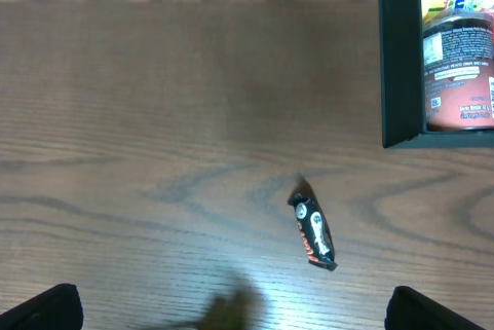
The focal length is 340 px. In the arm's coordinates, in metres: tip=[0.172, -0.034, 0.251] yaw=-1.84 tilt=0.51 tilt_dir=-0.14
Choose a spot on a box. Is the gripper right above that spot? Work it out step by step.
Box: pixel (395, 106)
Spot straight below the gripper: (245, 230)
Offset right in the picture ≈ 0.142 m
Offset up in the picture ≈ 0.123 m
Picture right, in the arm's axes = (cos(yaw), sin(yaw)) = (cos(-1.84), sin(-1.84)) = (-0.266, -0.964)
Picture up, in the arm's axes = (-sin(yaw), cos(yaw)) = (0.964, -0.266)
Move = offset right × picture right + offset up × picture up = 0.142 × (-0.266, -0.964) + 0.123 × (0.964, -0.266) = (0.081, -0.170) m
New position = tip + move = (0.172, -0.034) + (0.081, -0.170) = (0.253, -0.204) m
Length of the move = √(0.081² + (-0.170)²) = 0.188 m
Lined up (within 0.02 m)? 0.188 ≥ 0.02, so no
